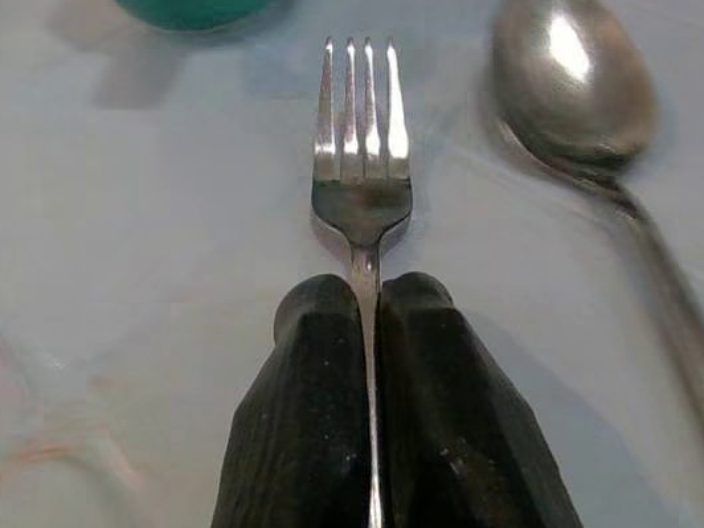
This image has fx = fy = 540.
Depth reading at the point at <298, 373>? The camera is separated from the point at <298, 373> by 6.8 cm.
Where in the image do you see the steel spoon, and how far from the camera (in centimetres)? <574, 73>, 12.3 cm
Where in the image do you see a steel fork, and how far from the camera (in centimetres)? <363, 177>, 12.6 cm
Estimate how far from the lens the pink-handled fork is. I can't see the pink-handled fork here.
